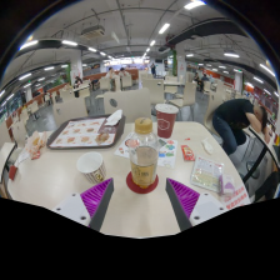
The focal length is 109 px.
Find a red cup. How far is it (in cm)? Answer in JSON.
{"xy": [165, 120], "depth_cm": 39.3}
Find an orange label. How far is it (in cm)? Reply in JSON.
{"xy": [144, 173], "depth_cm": 20.3}
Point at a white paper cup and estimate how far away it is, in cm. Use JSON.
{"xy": [90, 166], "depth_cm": 30.2}
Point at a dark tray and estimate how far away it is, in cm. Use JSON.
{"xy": [83, 133], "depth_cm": 49.0}
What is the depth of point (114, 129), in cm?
50.9
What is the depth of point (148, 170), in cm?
20.0
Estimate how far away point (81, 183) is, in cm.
27.5
